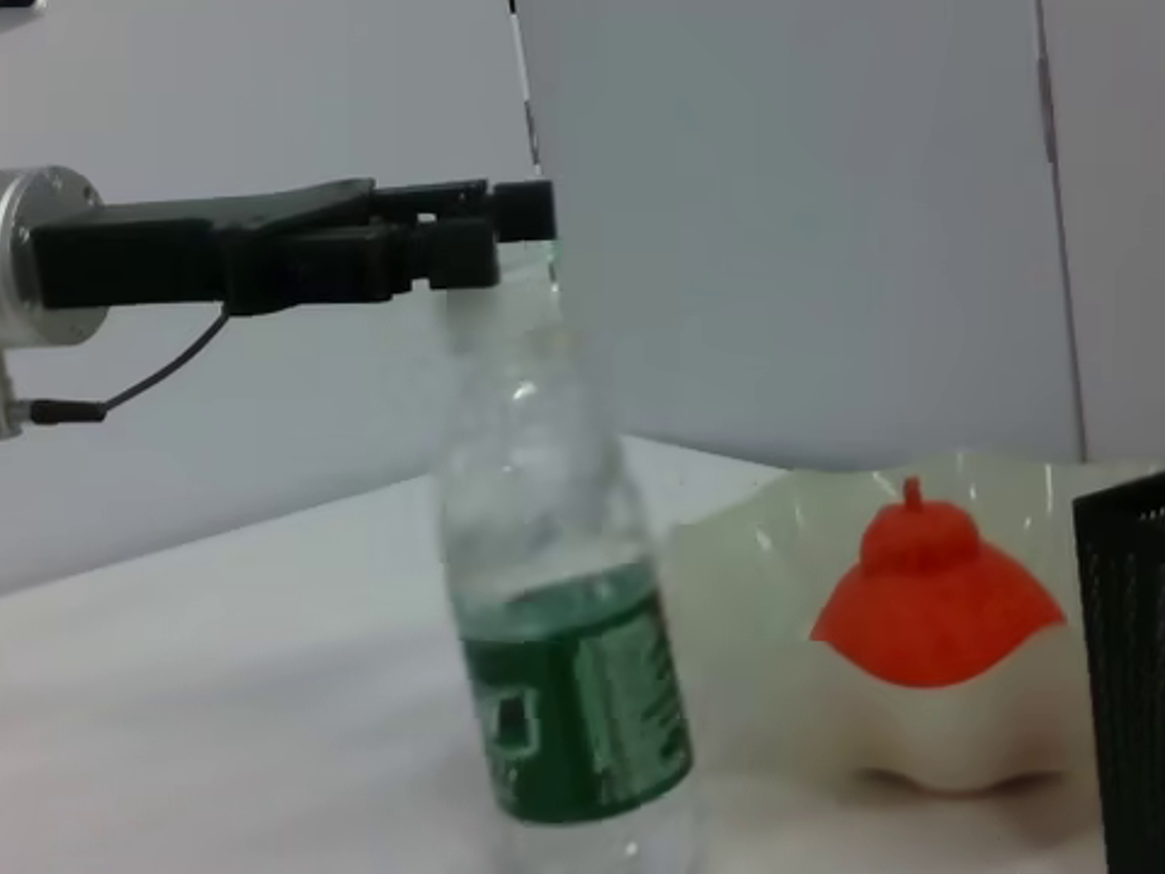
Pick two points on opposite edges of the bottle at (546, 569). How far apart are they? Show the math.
Physical span ≈ 5.9 cm
Opposite edges: (451, 588), (651, 550)
Apparent span = √((651 - 451)² + (588 - 550)²) = 204 px
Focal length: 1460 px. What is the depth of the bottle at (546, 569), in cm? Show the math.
Depth = focal length × physical span / apparent span = 1460 × 5.9 / 204 = 42.2 cm
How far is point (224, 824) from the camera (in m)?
0.496
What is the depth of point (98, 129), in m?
0.844
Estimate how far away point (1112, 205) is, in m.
0.636
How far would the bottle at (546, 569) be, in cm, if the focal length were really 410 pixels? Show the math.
Depth = focal length × physical span / apparent span = 410 × 5.9 / 204 = 11.9 cm
